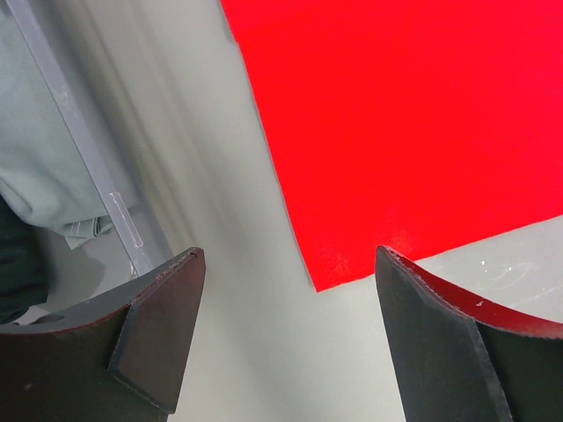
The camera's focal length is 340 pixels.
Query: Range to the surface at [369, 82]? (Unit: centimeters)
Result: 26.3 cm
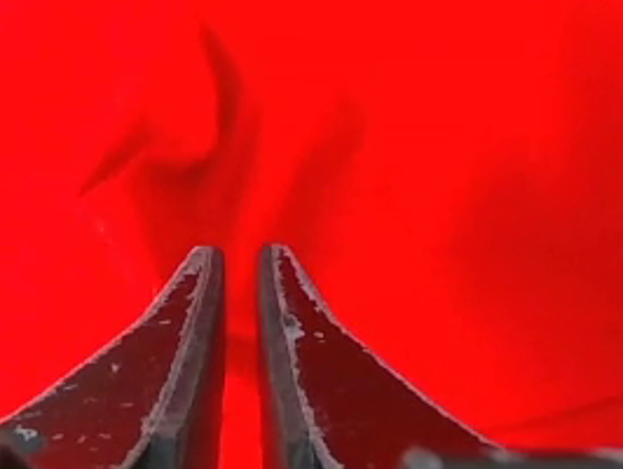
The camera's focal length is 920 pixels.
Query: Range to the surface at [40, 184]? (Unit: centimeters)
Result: 22.4 cm
